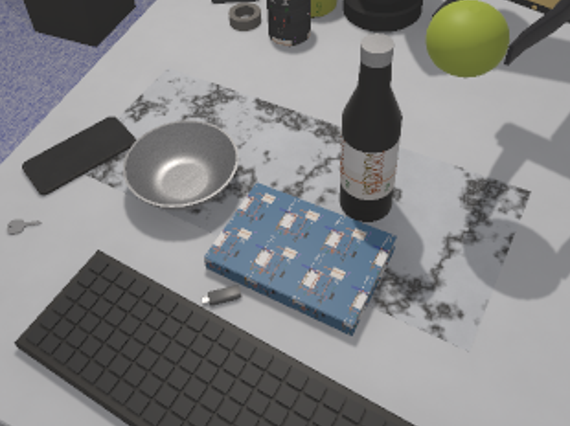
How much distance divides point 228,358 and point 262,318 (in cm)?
6.2

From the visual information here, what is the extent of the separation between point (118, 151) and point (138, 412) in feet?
1.14

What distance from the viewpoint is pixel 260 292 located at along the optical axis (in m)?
0.71

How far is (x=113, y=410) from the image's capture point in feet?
2.05

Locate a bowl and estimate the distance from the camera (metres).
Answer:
[181,164], 0.822 metres

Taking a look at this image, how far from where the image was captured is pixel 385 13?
94.9cm

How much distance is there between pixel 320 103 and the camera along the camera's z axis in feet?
2.91

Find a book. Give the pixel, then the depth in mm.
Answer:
(302, 256), 713 mm

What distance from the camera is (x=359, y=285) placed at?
68.9 cm

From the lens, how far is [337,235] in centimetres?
72.7

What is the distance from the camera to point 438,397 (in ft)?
2.10

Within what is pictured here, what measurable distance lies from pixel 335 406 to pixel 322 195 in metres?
0.26

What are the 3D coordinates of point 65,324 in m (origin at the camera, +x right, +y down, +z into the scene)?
(-0.224, 0.113, 0.676)

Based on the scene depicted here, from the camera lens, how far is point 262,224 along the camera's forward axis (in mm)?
739

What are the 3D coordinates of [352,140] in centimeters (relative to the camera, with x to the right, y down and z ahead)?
(6.7, -7.4, 67.0)
